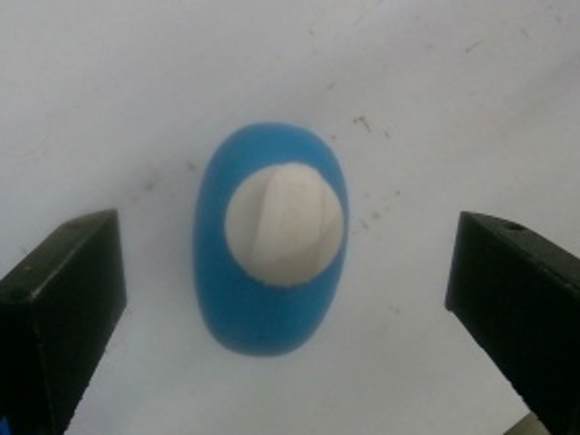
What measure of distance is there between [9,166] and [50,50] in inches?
3.25

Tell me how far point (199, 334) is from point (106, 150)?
0.459 feet

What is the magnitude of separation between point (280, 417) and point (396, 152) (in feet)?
0.660

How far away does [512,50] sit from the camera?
33.8 centimetres

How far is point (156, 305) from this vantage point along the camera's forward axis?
29.6cm

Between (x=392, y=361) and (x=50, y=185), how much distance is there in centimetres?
26.4

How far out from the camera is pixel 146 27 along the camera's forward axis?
29.6 cm

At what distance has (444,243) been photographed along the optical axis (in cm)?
32.9

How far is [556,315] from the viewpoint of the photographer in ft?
0.258

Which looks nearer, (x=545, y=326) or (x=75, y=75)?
(x=545, y=326)

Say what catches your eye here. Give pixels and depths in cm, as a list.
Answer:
- white cap (284,224): 11.5 cm
- blue bottle (270,249): 11.7 cm

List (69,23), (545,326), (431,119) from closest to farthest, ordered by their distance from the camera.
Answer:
(545,326)
(69,23)
(431,119)

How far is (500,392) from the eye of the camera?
335 mm

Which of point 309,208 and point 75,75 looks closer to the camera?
point 309,208

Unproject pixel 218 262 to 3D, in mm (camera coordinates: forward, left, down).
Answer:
(134, 22, 13)

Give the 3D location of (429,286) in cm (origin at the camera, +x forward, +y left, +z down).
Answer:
(32.7, -9.7, 4.9)

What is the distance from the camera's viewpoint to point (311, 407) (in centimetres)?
31.4

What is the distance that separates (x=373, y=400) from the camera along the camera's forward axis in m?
0.321
